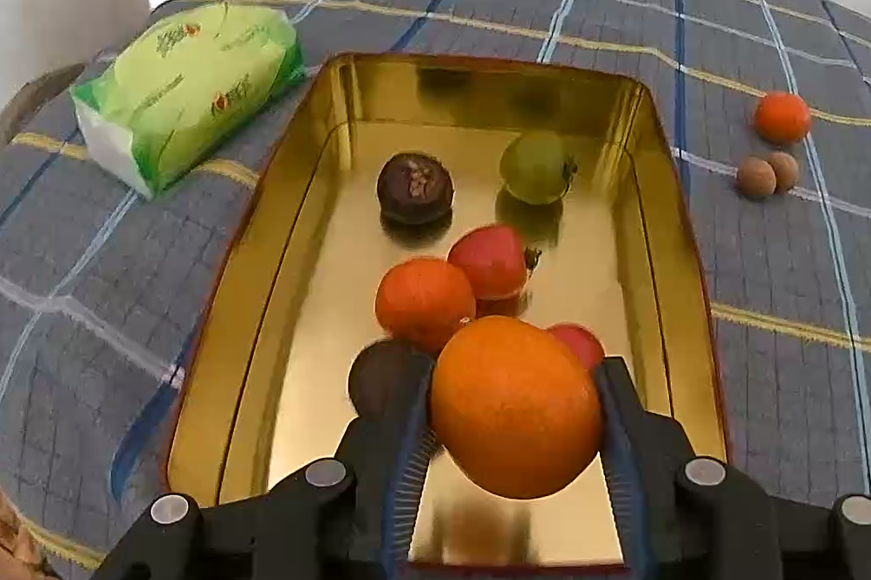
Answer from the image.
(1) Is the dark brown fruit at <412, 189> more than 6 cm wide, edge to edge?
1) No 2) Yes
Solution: 1
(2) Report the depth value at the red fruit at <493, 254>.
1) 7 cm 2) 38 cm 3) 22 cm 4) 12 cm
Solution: 3
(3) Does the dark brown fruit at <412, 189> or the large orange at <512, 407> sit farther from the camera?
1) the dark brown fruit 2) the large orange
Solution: 1
